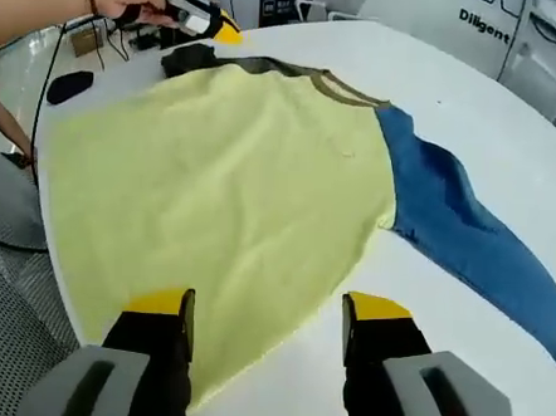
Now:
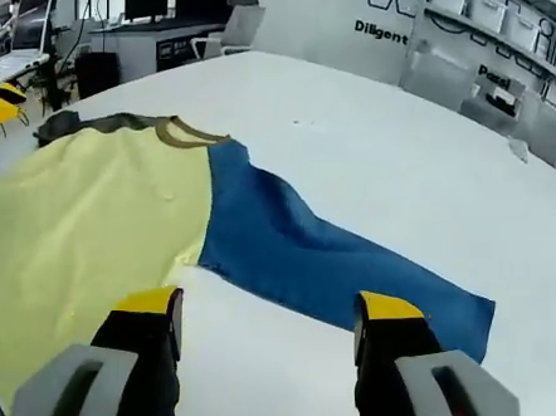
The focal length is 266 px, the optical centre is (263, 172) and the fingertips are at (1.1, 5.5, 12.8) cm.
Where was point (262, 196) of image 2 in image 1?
[433, 170]
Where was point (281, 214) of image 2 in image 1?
[454, 190]
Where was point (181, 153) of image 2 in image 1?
[348, 110]
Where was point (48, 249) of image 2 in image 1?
[201, 190]
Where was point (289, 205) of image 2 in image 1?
[462, 182]
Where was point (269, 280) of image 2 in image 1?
[451, 255]
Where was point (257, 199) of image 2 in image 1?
[429, 172]
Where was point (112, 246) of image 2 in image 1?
[295, 197]
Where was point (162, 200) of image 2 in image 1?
[341, 155]
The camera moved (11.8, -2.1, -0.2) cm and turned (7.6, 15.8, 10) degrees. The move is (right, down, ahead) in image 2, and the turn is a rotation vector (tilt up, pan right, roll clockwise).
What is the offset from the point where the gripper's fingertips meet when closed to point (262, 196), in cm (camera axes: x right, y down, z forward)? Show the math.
Match in image 1: (433, 170)
Lens distortion: too large to triangulate
Depth ~ 30.0 cm
Right of the camera = (x - centre x) * depth / focal length = (262 - 263) * 30.0 / 266 = -0.1 cm
Down from the camera = (y - centre y) * depth / focal length = (196 - 172) * 30.0 / 266 = 2.7 cm
From the fingertips = (right, down, depth) - fingertips = (-0.1, 2.7, 30.0) - (1.1, 5.5, 12.8) = (-1.2, -2.8, 17.2) cm
Between the fingers? no
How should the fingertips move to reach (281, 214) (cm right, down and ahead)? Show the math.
Match in image 1: (454, 190)
Lens distortion: too large to triangulate
Depth ~ 27.7 cm
Right of the camera = (x - centre x) * depth / focal length = (281 - 263) * 27.7 / 266 = 1.9 cm
Down from the camera = (y - centre y) * depth / focal length = (214 - 172) * 27.7 / 266 = 4.4 cm
From the fingertips = (right, down, depth) - fingertips = (1.9, 4.4, 27.7) - (1.1, 5.5, 12.8) = (0.8, -1.1, 14.9) cm
Between the fingers? no
